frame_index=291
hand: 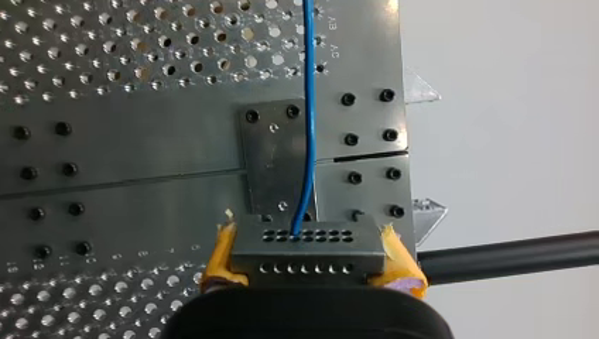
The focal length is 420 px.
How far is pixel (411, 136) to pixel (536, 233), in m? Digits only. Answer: 0.144
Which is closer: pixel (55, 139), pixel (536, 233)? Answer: pixel (55, 139)
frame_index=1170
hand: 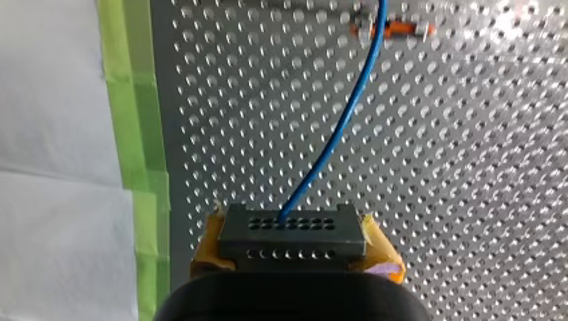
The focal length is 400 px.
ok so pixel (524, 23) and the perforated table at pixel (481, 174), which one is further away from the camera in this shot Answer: perforated table at pixel (481, 174)
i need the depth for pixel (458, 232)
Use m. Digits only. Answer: 0.414
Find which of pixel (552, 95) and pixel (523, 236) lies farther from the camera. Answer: pixel (523, 236)
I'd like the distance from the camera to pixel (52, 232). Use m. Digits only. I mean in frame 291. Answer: 0.324
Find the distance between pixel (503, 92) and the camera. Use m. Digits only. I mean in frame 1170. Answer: 0.359
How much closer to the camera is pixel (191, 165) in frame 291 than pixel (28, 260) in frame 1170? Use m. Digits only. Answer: 0.185
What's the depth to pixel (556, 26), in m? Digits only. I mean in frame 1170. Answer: 0.333
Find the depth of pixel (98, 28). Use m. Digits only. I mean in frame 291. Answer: 0.309
